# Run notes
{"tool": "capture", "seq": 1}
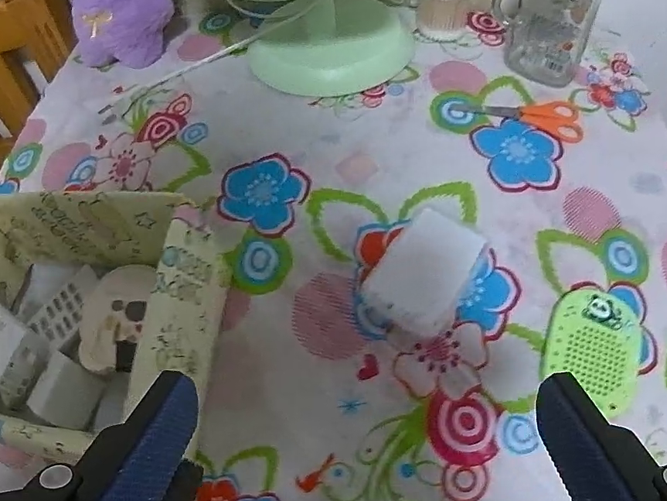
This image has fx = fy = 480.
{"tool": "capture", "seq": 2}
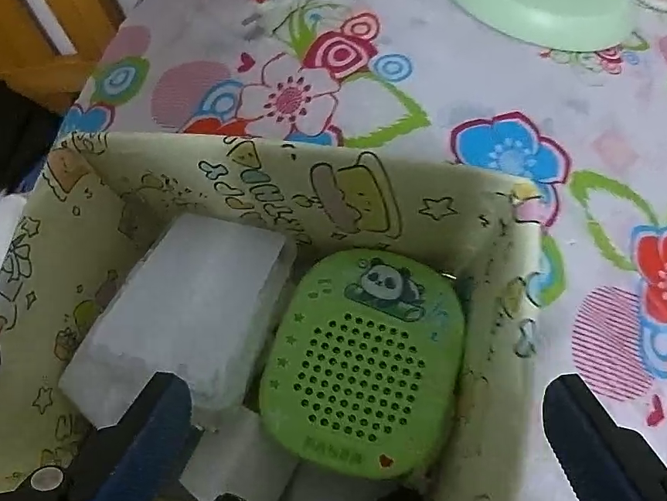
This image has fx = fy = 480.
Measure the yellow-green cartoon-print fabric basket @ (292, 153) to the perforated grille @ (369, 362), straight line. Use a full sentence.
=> The distance of the yellow-green cartoon-print fabric basket @ (292, 153) from the perforated grille @ (369, 362) is about 3.4 inches.
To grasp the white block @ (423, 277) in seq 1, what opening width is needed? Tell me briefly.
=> The white block @ (423, 277) in seq 1 is roughly 2.3 inches across.
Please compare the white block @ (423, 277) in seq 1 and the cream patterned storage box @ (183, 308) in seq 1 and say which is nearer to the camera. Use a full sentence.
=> Between the white block @ (423, 277) in seq 1 and the cream patterned storage box @ (183, 308) in seq 1, the one more in the foreground is the cream patterned storage box.
